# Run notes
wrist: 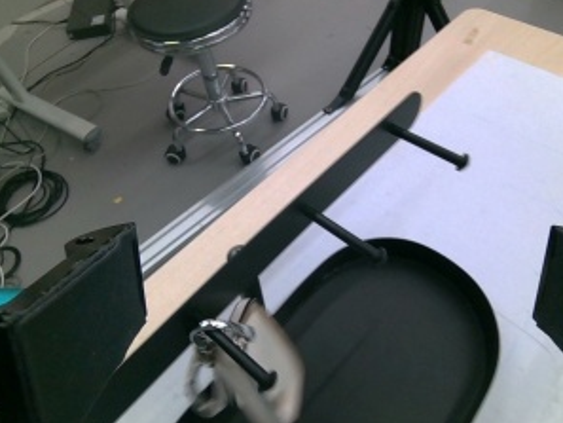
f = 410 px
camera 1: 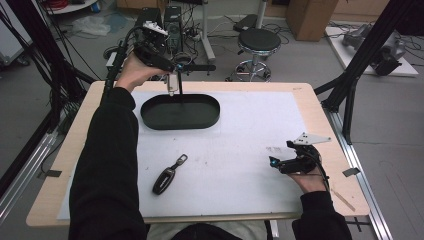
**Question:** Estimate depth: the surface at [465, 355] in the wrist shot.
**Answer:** about 31 centimetres

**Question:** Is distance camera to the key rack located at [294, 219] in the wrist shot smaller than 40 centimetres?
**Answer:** yes

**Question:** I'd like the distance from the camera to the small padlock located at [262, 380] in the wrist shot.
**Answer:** about 14 centimetres

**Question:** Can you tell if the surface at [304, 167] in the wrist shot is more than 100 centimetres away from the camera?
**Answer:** no

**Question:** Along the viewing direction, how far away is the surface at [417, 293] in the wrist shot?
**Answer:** about 34 centimetres

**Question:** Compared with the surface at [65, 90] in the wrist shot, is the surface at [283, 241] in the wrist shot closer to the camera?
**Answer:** yes

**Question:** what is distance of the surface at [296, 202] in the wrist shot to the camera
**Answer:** about 18 centimetres

